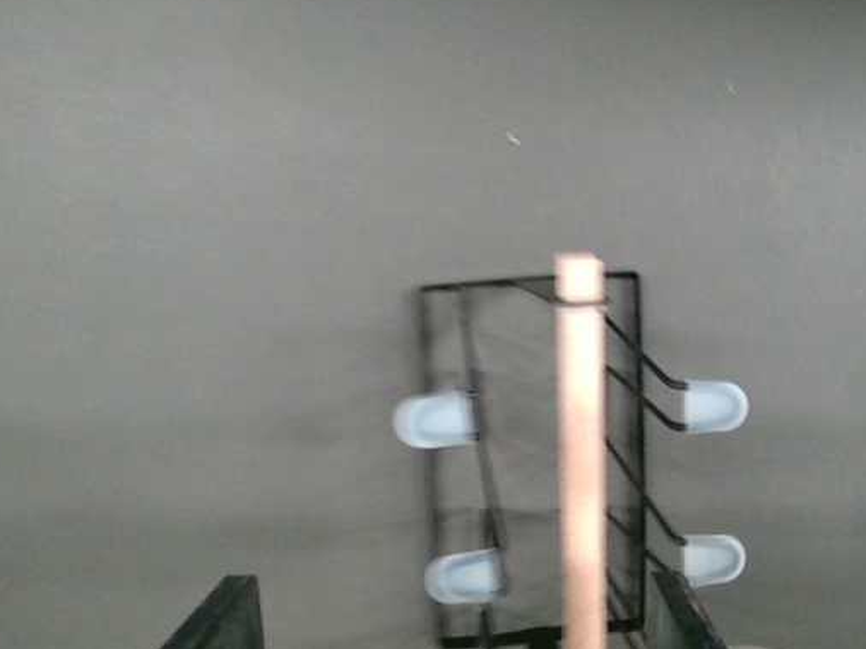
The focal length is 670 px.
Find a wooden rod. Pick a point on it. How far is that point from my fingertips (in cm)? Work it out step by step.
Where the fingertips would meet: pixel (456, 616), depth: about 16.4 cm
Wooden rod: pixel (579, 271), depth: about 20.3 cm
Ahead = object depth - fingertip depth = 20.3 - 16.4 = 3.9 cm
Right of the fingertips: about 3.5 cm
Down from the fingertips: about -9.1 cm
Straight-line distance = sqrt(ahead^2 + right^2 + down^2) = sqrt(3.9^2 + 3.5^2 + (-9.1)^2) = 10.5 cm
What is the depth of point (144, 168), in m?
0.372
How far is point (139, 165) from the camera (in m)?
0.371
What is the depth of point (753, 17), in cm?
38.3
